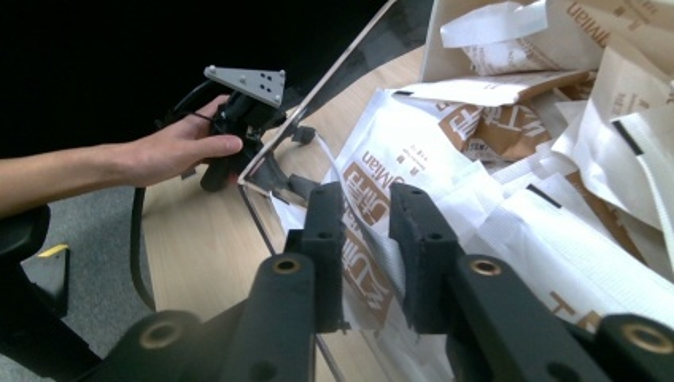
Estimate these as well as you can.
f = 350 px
Pixel column 118, row 277 is how far from the camera? Give it in inches. Round it. Just the number.
50
Looking at this photo, what's the depth of pixel column 523, row 335? Give it in inches. Round it. Just the number.
2
What's the z-distance of pixel column 614, row 74 from the camera? Give it in inches. Round it. Just the number.
4
Quick one: depth of pixel column 480, row 182? Give it in inches. Round it. Just the number.
4
